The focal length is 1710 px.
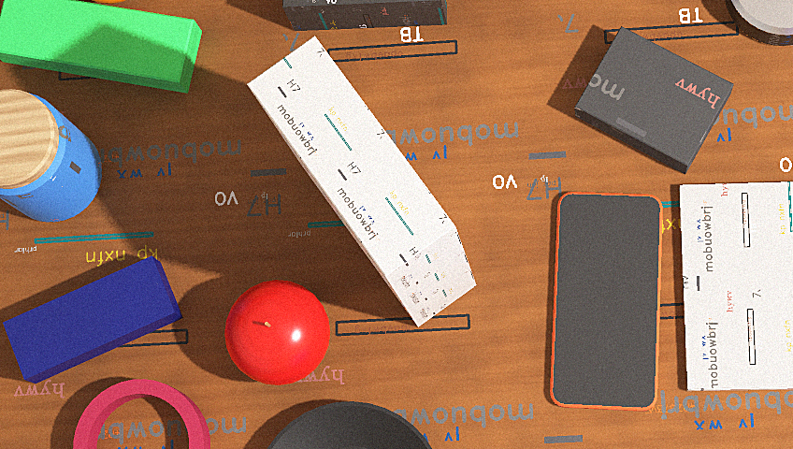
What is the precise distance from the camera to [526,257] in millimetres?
1274

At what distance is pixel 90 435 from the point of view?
1.260 meters

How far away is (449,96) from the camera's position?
4.281ft

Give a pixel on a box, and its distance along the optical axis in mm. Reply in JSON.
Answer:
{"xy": [653, 99], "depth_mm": 1258}

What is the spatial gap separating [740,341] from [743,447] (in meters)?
0.076

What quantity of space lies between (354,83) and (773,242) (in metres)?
0.337

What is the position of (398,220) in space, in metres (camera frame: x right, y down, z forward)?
(0.001, -0.003, 1.064)

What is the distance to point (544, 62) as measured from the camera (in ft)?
4.273

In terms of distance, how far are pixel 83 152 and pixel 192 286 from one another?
12.9 centimetres

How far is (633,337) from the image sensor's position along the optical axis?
4.085ft

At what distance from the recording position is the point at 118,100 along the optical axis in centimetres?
133.2

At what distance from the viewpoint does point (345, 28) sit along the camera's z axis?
1322 mm

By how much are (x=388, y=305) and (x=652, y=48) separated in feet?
0.896

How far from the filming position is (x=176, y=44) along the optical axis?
1.302 m

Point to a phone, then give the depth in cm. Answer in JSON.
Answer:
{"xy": [607, 301], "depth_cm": 125.2}

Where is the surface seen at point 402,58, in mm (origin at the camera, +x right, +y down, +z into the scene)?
(5, -127, 1315)

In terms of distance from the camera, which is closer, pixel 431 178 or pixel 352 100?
pixel 352 100

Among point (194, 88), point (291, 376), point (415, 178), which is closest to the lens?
point (415, 178)
